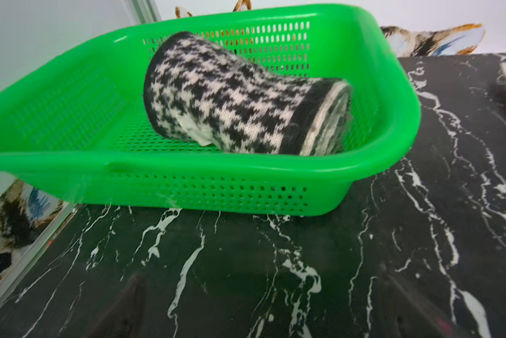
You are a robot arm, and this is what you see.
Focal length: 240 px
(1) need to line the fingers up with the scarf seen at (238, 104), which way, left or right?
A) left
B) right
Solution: A
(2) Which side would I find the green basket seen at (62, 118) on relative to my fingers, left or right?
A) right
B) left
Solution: B
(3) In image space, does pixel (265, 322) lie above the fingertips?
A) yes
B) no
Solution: B
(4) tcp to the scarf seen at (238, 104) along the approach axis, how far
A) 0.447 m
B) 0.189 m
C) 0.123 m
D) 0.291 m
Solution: C
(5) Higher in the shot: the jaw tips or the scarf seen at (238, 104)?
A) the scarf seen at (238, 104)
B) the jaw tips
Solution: A
